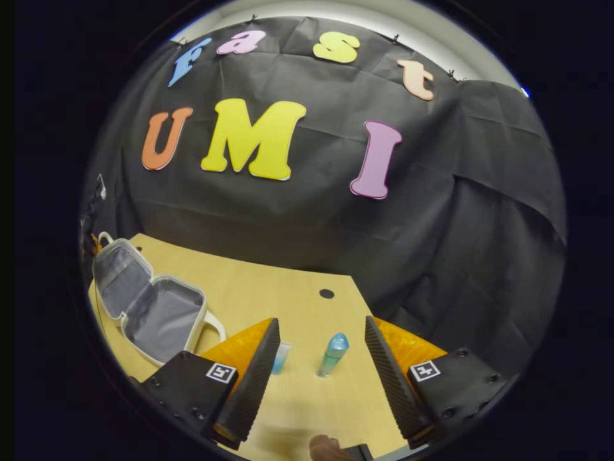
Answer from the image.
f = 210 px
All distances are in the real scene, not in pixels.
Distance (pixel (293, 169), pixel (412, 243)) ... 23.4 inches
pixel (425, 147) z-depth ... 27.8 inches
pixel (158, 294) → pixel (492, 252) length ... 45.3 inches
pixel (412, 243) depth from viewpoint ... 32.5 inches
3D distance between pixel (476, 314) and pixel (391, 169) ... 31.0 inches
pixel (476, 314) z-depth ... 23.9 inches
